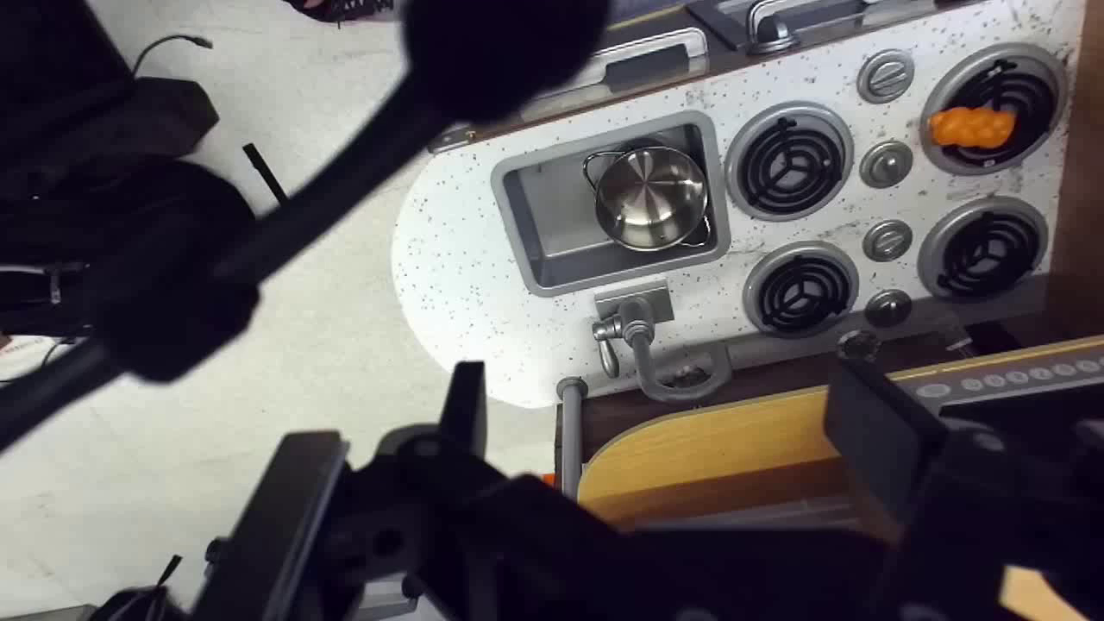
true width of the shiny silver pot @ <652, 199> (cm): 13
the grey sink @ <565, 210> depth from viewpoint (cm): 79
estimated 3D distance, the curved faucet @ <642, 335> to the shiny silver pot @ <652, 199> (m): 0.16
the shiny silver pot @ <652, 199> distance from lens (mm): 743
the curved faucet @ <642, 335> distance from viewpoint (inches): 29
